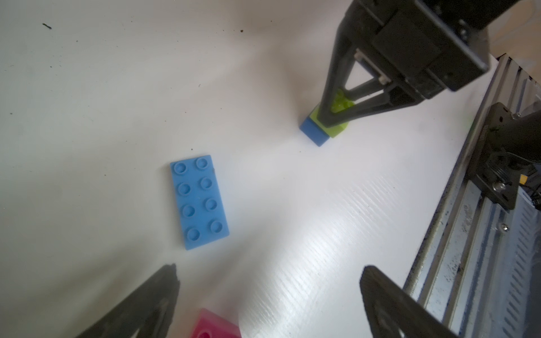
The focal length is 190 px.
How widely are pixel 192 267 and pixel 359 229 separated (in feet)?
0.520

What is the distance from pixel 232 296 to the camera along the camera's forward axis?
14.6 cm

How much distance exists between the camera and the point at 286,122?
0.209m

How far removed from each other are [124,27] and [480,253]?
0.460 m

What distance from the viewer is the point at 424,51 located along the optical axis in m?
0.093

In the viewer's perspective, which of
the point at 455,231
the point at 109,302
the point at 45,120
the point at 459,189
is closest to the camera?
the point at 109,302

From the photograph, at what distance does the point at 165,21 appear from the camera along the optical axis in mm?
209

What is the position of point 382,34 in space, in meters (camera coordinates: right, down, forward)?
(0.059, -0.066, 0.099)

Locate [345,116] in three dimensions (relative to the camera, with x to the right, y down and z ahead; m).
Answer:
(0.066, -0.042, 0.163)

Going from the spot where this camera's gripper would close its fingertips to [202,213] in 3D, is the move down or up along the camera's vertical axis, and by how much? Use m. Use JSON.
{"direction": "up", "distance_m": 0.019}

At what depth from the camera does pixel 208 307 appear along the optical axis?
141mm

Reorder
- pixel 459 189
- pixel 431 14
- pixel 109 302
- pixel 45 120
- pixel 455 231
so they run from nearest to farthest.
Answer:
pixel 431 14 → pixel 109 302 → pixel 45 120 → pixel 455 231 → pixel 459 189

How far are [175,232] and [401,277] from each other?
0.218 m

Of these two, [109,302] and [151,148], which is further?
[151,148]

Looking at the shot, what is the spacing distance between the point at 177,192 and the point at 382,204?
20.7 centimetres

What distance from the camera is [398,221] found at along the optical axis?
0.208 m

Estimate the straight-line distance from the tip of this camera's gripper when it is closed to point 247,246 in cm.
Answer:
6.9

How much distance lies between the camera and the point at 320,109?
0.172 metres

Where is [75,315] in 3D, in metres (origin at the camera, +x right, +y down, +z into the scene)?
(-0.124, 0.089, 0.121)

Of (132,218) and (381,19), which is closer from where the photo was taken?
(381,19)

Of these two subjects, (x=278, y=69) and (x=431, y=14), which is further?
(x=278, y=69)

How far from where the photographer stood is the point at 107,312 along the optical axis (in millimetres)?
125

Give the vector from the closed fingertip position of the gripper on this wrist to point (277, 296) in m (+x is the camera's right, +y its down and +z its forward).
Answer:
(0.007, 0.048, 0.059)

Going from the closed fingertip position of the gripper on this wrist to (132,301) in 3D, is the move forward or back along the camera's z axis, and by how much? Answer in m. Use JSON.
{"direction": "back", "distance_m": 0.026}

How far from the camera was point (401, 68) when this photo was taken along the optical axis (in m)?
0.106

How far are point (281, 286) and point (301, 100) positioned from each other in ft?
0.598

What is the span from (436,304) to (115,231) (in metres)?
0.294
